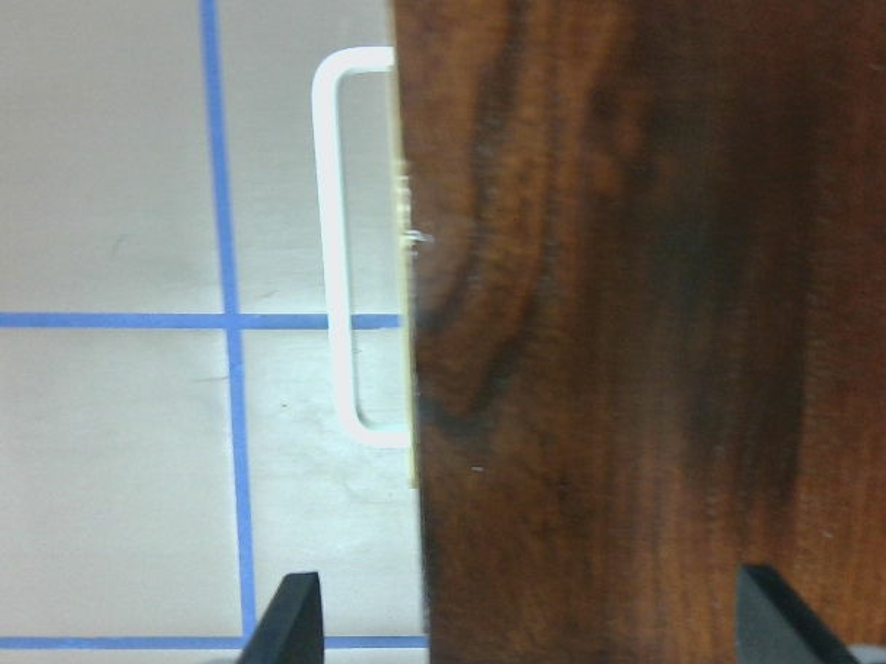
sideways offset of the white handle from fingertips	left: 84 mm
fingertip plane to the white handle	289 mm
